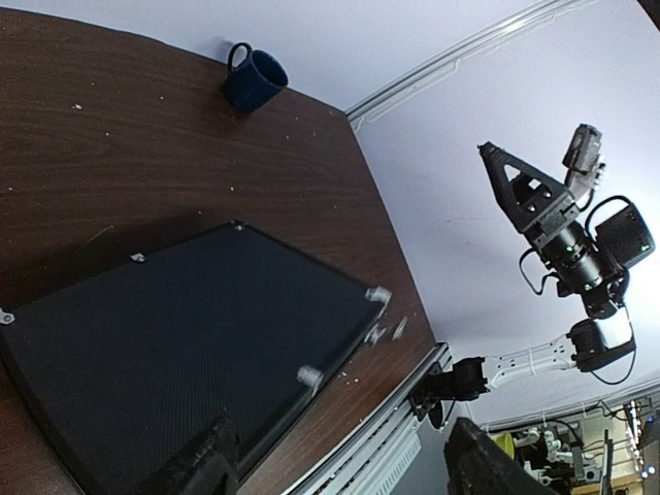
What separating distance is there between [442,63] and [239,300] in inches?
34.90

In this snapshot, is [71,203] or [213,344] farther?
[71,203]

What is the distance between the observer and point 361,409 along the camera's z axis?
54.6 cm

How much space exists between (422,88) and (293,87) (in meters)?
0.381

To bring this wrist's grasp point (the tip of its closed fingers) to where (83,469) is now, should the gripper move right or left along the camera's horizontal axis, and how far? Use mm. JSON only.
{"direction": "left", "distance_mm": 120}

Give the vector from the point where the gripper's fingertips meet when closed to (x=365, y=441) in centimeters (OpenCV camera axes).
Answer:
(4.4, 25.2, 42.9)

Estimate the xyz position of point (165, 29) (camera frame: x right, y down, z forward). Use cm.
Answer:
(-28.8, -38.0, 44.2)

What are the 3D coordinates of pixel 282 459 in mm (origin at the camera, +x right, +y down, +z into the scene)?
(-72, 255, 386)

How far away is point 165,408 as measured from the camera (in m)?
0.162

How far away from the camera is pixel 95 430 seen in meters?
0.131

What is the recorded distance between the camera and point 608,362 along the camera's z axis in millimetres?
474

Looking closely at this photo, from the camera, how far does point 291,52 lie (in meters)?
0.637

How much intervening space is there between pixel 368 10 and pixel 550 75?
0.496 metres

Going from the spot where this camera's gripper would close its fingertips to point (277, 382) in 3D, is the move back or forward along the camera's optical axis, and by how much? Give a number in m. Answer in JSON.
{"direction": "forward", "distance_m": 0.112}

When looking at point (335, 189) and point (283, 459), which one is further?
point (335, 189)

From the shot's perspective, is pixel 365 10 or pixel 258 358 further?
pixel 365 10

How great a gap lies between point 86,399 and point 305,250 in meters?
0.453

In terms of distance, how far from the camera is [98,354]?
6.98 inches

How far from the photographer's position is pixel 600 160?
281 mm

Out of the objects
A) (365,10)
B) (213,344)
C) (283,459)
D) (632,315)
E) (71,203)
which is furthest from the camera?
(632,315)

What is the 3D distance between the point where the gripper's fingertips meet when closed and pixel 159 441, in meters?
0.110

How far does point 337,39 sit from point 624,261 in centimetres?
67.4

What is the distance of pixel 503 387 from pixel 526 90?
0.793m

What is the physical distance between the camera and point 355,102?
949 millimetres

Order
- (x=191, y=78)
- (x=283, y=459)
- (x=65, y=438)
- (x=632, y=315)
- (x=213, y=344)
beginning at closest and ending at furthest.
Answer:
(x=65, y=438) < (x=213, y=344) < (x=283, y=459) < (x=191, y=78) < (x=632, y=315)

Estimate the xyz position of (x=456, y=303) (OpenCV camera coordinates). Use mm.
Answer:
(313, 121, 884)

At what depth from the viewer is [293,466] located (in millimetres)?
394
